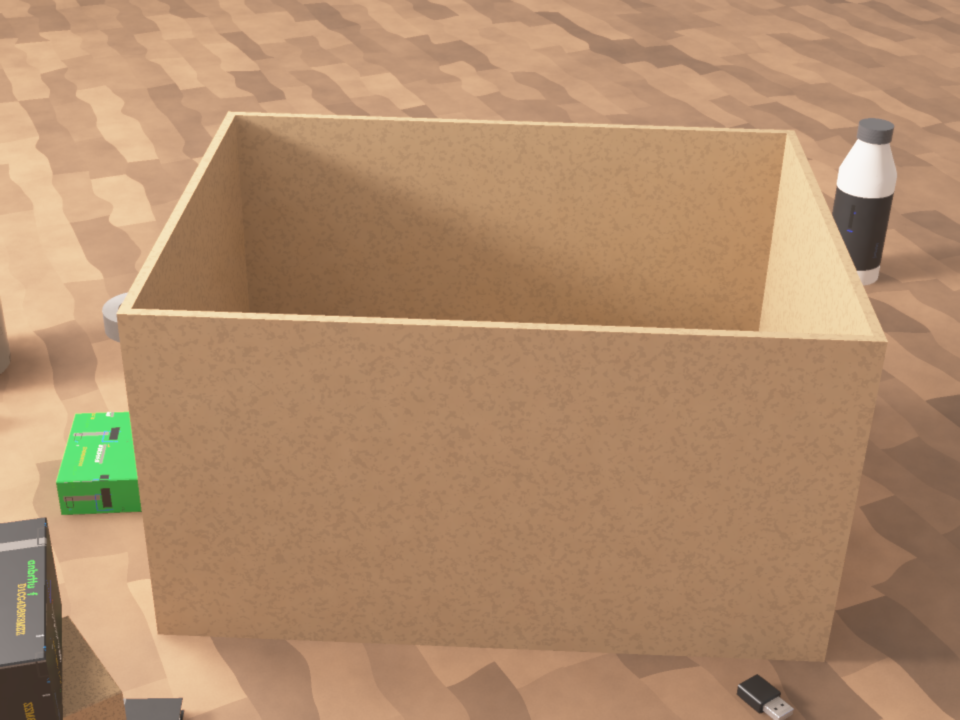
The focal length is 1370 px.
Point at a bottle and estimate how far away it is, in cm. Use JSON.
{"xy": [866, 196], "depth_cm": 120.0}
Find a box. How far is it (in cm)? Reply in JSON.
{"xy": [99, 466], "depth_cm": 92.8}
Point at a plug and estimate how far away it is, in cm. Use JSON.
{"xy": [764, 698], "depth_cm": 77.9}
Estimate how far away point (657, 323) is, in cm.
104.1
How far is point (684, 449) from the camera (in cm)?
74.6
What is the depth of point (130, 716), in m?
0.755
